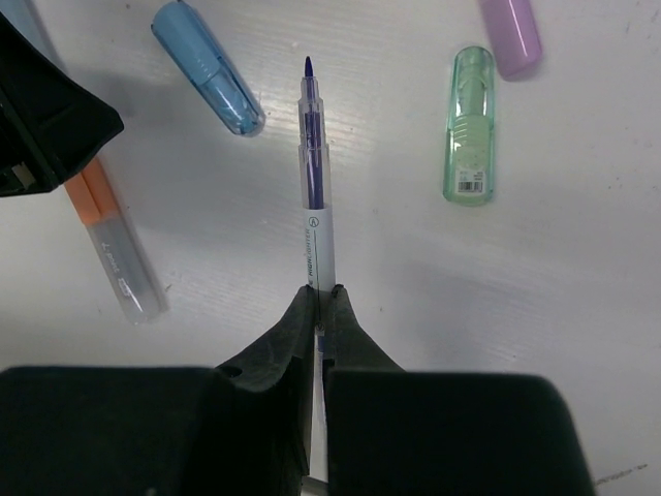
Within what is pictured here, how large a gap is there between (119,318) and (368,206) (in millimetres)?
195

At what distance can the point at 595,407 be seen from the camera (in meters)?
0.251

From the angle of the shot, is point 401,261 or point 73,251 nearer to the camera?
point 401,261

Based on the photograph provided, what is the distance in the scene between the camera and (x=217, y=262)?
10.59 inches

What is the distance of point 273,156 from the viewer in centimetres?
25.1

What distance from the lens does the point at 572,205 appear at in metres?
0.231

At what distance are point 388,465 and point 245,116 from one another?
236 mm

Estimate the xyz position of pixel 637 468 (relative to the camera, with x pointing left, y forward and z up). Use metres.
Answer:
(-0.189, 0.255, -0.142)

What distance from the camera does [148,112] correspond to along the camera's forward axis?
257mm

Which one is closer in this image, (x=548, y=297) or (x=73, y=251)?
(x=548, y=297)

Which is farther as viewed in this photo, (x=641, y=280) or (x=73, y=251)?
(x=73, y=251)

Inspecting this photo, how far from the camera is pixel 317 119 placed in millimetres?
132

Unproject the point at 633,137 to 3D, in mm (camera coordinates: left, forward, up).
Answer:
(-162, 221, 59)

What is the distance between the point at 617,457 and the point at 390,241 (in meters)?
0.200

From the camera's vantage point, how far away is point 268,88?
24.4cm

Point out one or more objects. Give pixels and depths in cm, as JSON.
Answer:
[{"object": "thin purple pen", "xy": [314, 207], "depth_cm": 13.7}]

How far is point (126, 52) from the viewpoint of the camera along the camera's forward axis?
0.826 feet

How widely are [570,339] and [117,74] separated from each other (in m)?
0.328
